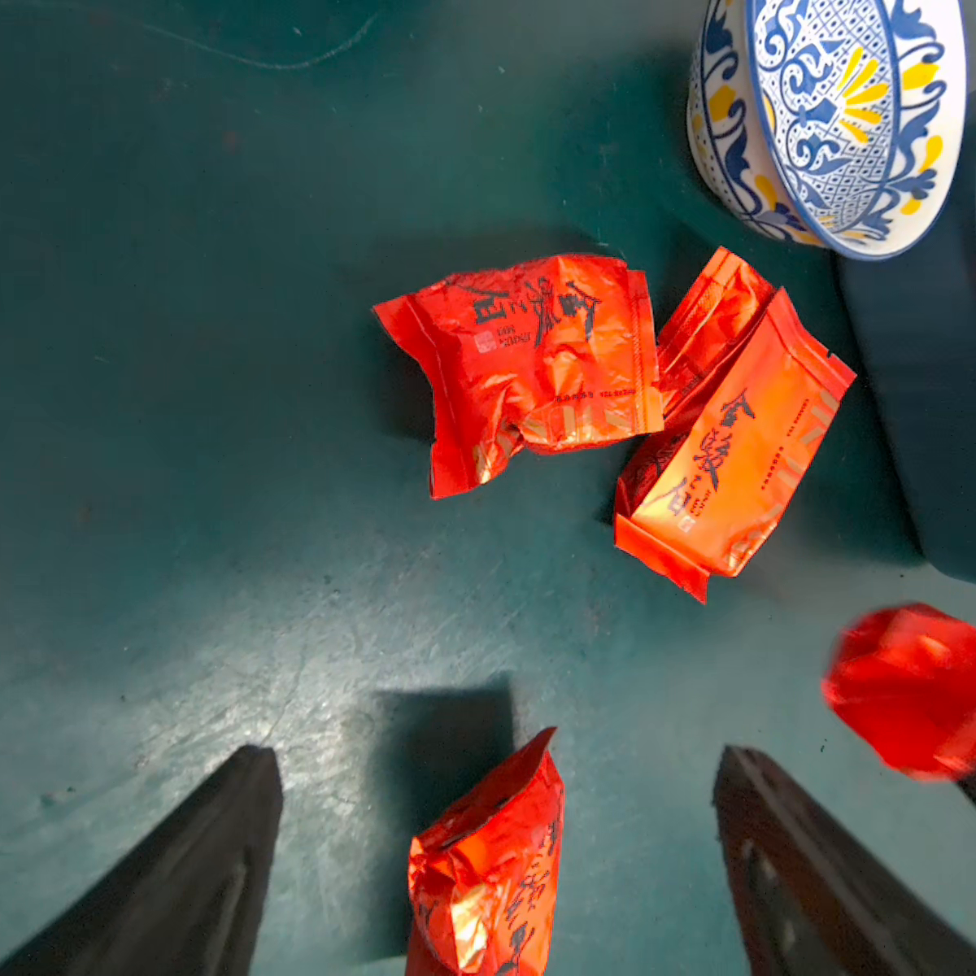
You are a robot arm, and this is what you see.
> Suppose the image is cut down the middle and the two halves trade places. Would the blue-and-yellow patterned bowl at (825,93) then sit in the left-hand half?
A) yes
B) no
A
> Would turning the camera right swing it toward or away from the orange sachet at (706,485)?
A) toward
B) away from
A
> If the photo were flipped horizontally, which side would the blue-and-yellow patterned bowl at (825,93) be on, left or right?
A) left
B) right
A
